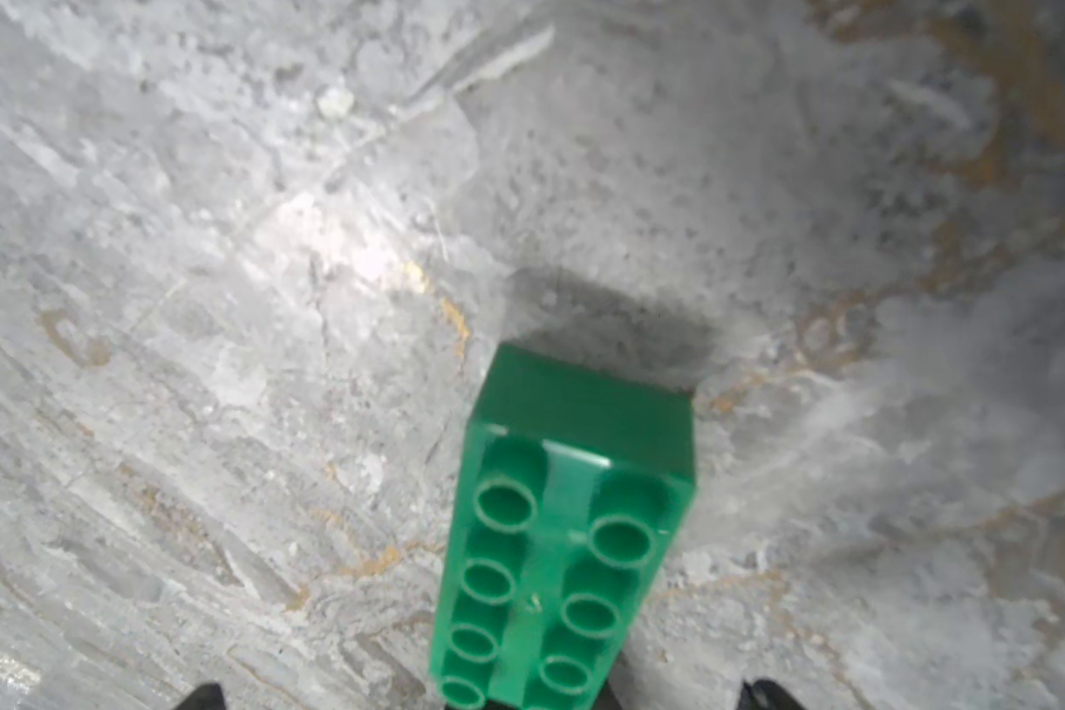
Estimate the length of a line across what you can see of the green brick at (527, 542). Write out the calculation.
Actual size: about 3.1 cm
Edges: (452, 521), (653, 578)
Size in the image = sqrt((653 - 452)^2 + (578 - 521)^2) = 209 px
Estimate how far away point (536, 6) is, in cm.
6.9
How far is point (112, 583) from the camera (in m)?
0.163
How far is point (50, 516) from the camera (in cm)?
15.2
